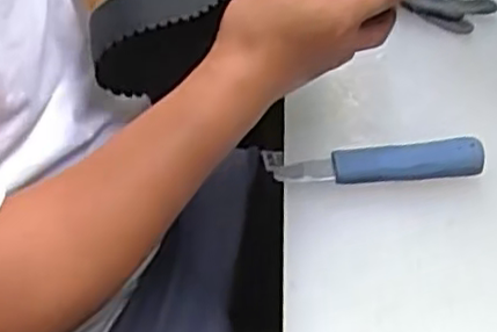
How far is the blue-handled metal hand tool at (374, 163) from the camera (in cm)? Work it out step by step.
Edge pixels: (268, 172), (485, 155)
Actual span across the view ≈ 16.5 cm
Span in the image = √((485 - 268)² + (172 - 155)²) = 218 px
Focal length ≈ 770 px
Distance = focal length · actual span / span in the image = 770 · 16.5 / 218 = 58.3 cm
